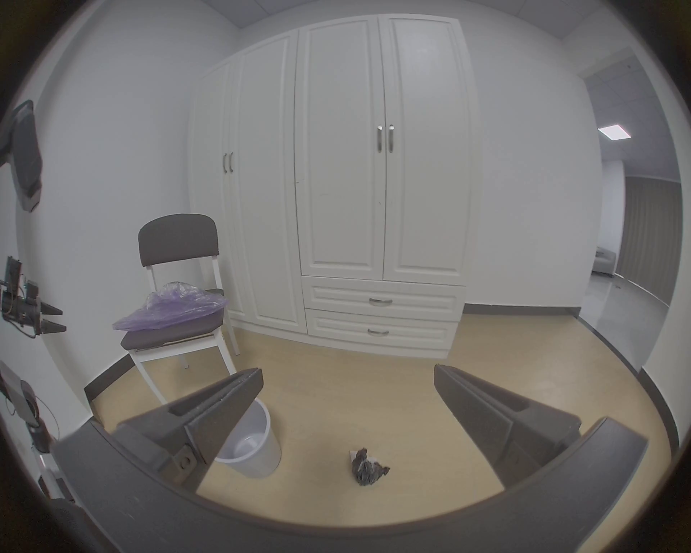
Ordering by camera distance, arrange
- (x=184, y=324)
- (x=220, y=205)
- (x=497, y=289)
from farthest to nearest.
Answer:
(x=497, y=289)
(x=220, y=205)
(x=184, y=324)

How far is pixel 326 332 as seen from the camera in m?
1.013

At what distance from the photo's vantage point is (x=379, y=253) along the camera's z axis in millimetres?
801

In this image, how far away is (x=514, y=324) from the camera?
1144mm

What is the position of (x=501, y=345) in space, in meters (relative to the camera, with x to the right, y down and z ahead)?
(1.012, 0.442, 0.958)

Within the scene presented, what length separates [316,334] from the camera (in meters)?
1.033

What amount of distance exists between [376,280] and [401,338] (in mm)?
345

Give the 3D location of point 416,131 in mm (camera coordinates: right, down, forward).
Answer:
(278, -574, 596)

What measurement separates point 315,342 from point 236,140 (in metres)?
1.202

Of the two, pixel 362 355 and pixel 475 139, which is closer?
pixel 475 139

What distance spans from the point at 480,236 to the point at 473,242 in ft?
2.126

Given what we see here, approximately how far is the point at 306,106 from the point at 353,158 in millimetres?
340

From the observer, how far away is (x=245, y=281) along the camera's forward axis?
1.023 meters

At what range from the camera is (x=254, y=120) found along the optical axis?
690 millimetres

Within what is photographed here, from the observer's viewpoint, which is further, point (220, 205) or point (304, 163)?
point (220, 205)

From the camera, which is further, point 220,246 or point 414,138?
point 220,246

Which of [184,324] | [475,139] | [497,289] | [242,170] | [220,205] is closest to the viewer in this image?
[184,324]

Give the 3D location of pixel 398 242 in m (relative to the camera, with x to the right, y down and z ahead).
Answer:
(0.222, -0.149, 0.766)

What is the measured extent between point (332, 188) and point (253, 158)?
17.50 inches

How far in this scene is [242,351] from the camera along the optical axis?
984mm

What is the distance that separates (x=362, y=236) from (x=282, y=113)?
695 mm

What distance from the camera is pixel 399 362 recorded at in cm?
93.1

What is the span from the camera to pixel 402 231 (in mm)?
749
